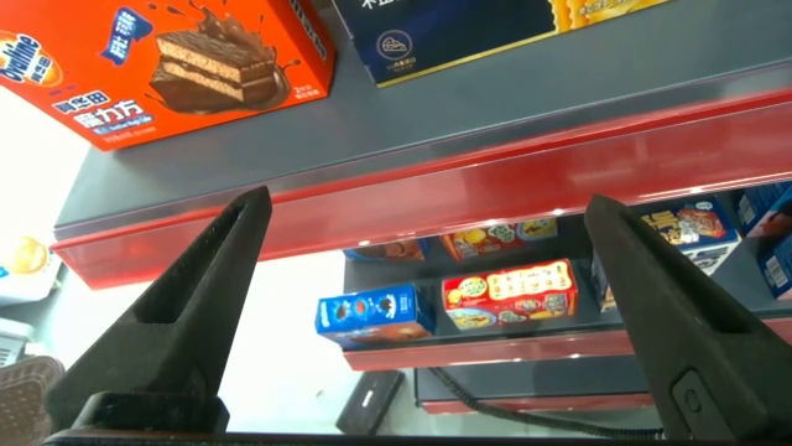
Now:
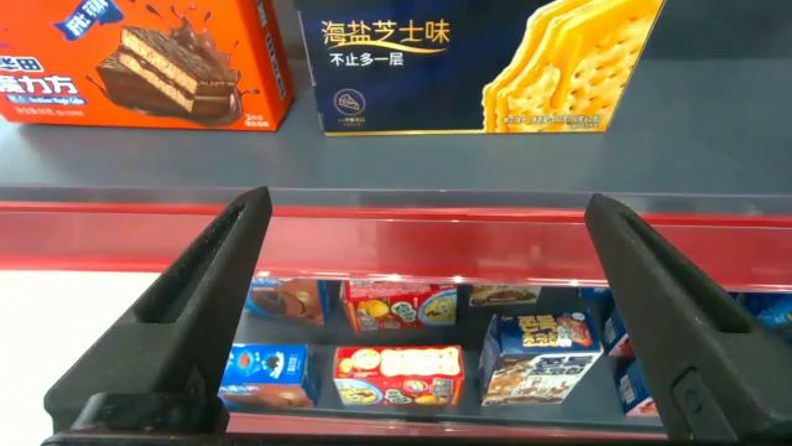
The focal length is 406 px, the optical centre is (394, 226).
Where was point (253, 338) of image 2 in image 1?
[362, 285]
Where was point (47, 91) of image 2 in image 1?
[120, 117]
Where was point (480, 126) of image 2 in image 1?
[551, 28]
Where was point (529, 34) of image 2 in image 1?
out of view
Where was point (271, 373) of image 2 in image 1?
[387, 314]
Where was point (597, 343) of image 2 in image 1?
[731, 232]
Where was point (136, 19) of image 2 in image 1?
[164, 24]
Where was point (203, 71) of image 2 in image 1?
[241, 57]
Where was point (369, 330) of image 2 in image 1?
[470, 256]
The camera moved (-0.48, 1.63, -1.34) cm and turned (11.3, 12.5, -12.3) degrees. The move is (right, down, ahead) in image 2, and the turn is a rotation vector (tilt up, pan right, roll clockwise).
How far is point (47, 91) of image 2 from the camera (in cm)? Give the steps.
Match in image 1: (120, 117)
Lens distortion: small
Corrected for the turn = (120, 117) rotated by (-11.3, -12.5, 12.3) degrees = (15, 114)
Shift in x = 15 - 47 = -32 px
Pixels from centre = 15 - 394 = -379 px
Depth = (focal length * move right - pixels from centre * move ahead) / shift = (406 * (-0.48) - (-379) * (-1.34)) / (-32) = (-194.88 - 507.86) / (-32) = -702.74 / (-32) = 22.0 cm
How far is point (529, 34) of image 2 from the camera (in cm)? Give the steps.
Match in image 1: out of view, so can't triangulate
Depth: about 20.0 cm
